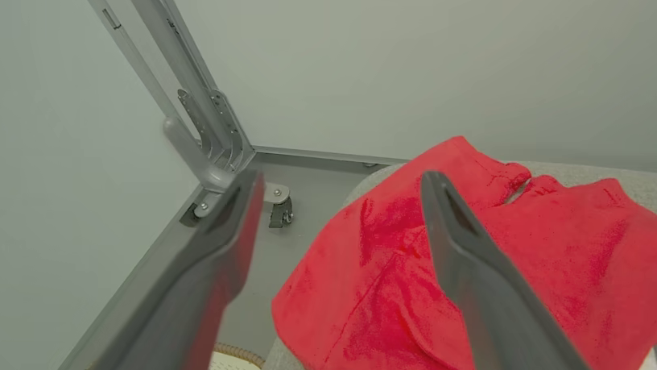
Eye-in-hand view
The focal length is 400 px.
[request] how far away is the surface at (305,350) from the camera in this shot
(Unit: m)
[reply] 0.245 m
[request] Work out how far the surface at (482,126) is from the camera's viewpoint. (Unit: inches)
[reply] 25.2 in
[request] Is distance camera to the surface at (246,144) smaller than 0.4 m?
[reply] no
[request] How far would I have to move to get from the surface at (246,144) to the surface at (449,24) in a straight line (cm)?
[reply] 55.0 cm
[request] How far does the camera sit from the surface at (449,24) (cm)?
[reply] 53.8 cm
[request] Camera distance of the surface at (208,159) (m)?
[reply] 0.827 m
